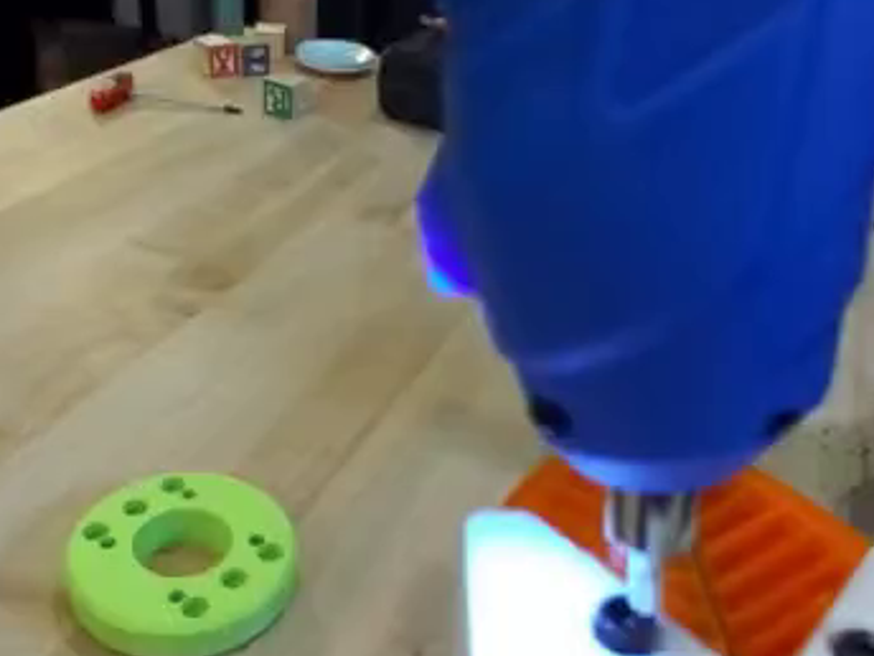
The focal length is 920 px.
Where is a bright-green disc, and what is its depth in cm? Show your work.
Location: (158, 614)
Edge pixels: (67, 567), (295, 567)
Size in the image = 295 - 67 = 228 px
Actual size ≈ 8.6 cm
Distance from the camera = focal length * actual size / size in the image = 920 * 8.6 / 228 = 34.7 cm
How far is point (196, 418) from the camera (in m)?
0.464
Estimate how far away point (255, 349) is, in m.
0.518
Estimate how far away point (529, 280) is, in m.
0.116
